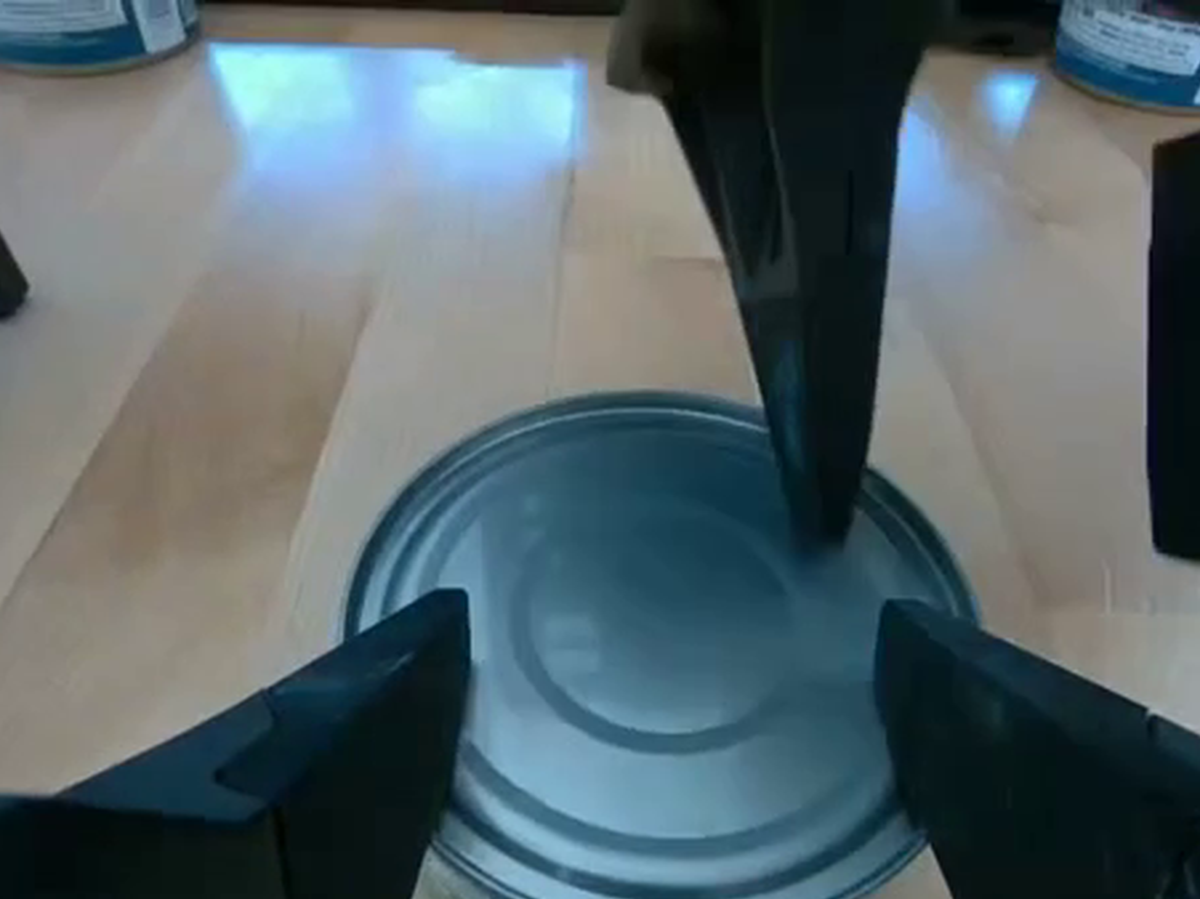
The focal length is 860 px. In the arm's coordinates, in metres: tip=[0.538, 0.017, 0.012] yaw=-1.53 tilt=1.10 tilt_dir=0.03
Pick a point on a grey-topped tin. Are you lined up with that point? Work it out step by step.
Grey-topped tin: at (655, 639)
Going straight down, the gripper lands at: (671, 658)
Error right in the picture: about -0.002 m
Error up in the picture: about 0.003 m
Picture right, in the arm's axes = (cos(yaw), sin(yaw)) = (cos(-1.53), sin(-1.53)) = (0.041, -0.999)
Picture up, in the arm's axes = (-sin(yaw), cos(yaw)) = (0.999, 0.041)
Move = error right * picture right + error up * picture up = -0.002 * (0.041, -0.999) + 0.003 * (0.999, 0.041) = (0.003, 0.002) m
Target = tip + move = (0.538, 0.017) + (0.003, 0.002) = (0.541, 0.019) m
Length of the move = sqrt(0.003^2 + 0.002^2) = 0.004 m
Lined up (within 0.02 m)? 0.004 < 0.02, so yes
